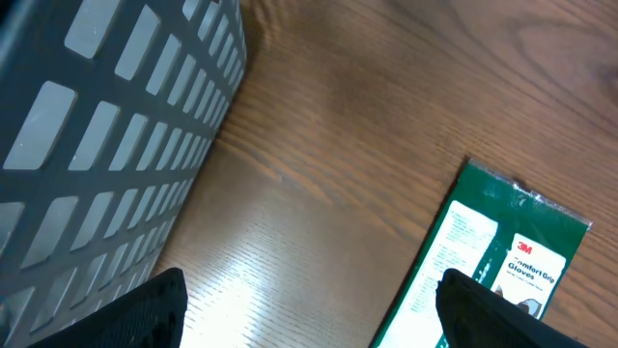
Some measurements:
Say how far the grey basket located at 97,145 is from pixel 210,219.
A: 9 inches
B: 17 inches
A
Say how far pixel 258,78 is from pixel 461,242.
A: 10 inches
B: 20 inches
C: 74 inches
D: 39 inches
A
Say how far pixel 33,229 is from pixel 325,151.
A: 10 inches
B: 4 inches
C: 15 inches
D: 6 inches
A
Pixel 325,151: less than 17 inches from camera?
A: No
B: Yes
B
